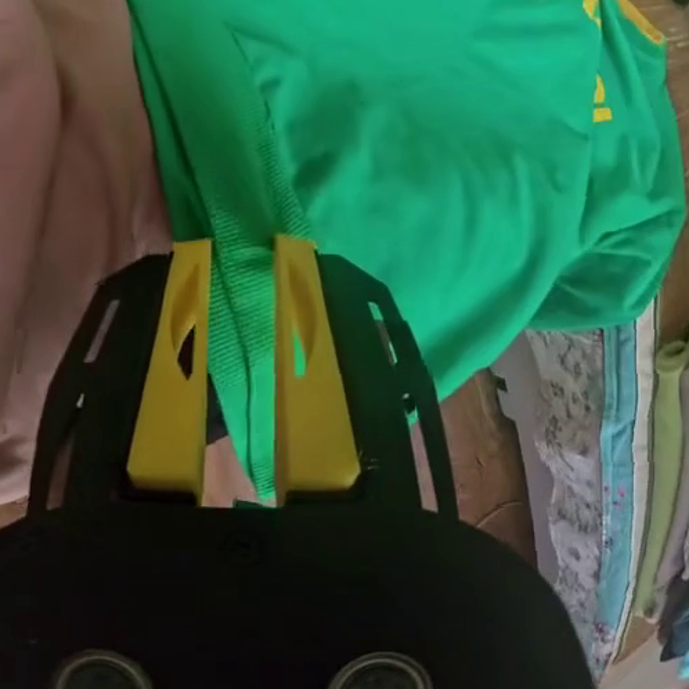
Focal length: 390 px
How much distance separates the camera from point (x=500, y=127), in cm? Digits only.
28.7

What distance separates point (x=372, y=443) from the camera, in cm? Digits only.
7.4

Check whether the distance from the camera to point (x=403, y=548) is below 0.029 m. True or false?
false

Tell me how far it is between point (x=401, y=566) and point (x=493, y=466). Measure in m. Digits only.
1.276

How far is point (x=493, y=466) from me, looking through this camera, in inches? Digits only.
46.8

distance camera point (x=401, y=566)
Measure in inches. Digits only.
2.1

